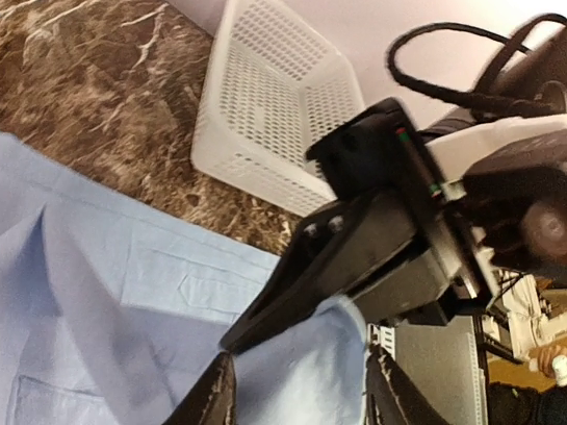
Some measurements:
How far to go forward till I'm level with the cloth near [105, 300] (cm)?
12.4

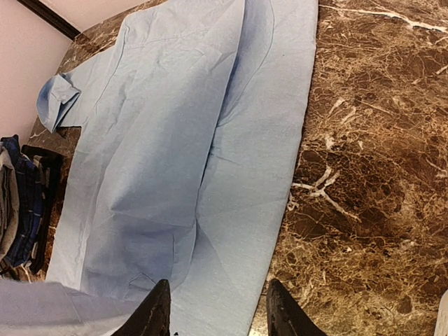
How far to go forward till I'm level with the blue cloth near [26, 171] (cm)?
22.9

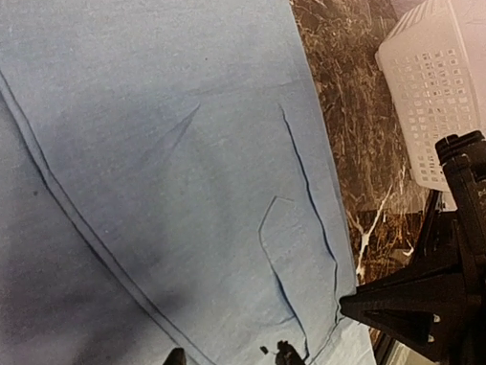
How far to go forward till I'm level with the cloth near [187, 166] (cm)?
5.9

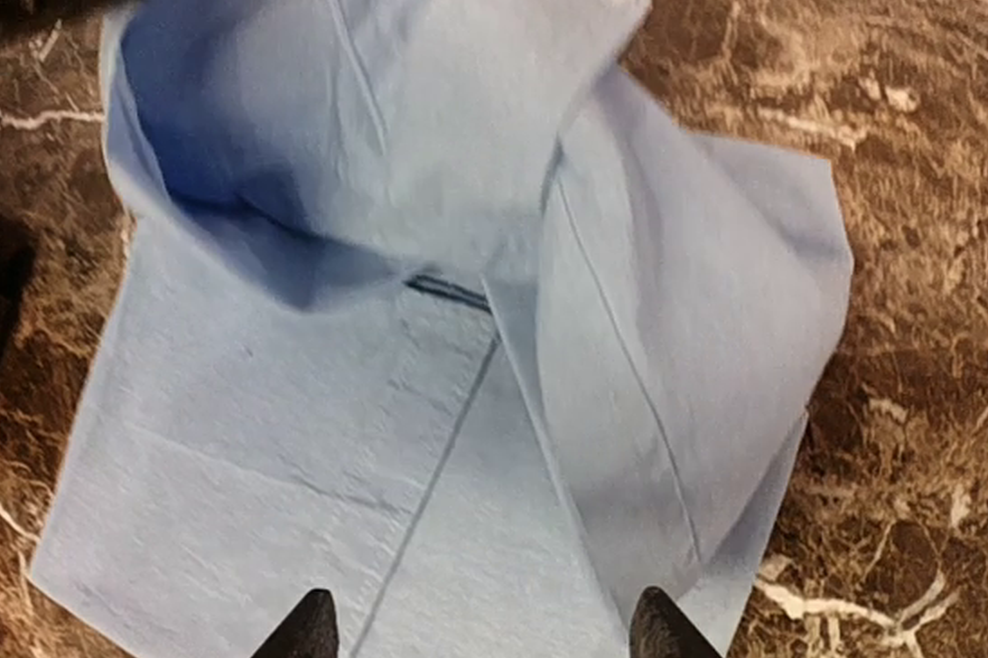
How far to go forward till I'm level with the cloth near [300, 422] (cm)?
11.7

